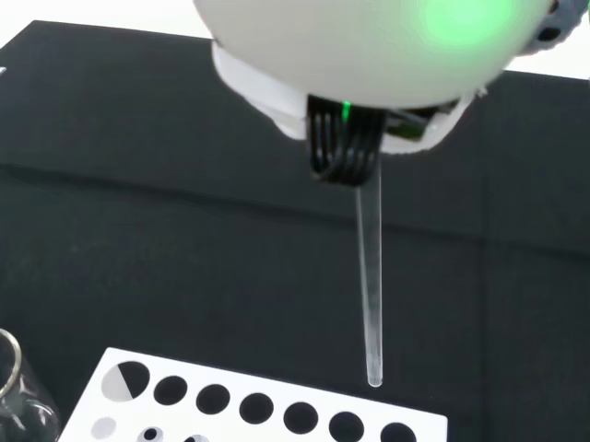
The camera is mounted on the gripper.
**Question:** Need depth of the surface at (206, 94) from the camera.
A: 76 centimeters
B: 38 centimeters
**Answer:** A

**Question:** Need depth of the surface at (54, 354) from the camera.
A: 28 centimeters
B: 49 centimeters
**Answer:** B

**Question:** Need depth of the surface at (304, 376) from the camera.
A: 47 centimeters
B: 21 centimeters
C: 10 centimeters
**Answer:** A

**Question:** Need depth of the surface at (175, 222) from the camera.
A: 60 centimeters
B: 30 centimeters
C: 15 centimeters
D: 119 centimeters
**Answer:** A

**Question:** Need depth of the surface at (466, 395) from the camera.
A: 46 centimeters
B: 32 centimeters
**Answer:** A

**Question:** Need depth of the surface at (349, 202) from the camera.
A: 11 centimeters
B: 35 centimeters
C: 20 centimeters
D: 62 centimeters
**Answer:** D

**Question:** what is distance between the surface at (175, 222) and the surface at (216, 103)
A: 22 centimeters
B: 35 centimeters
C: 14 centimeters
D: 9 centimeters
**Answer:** A

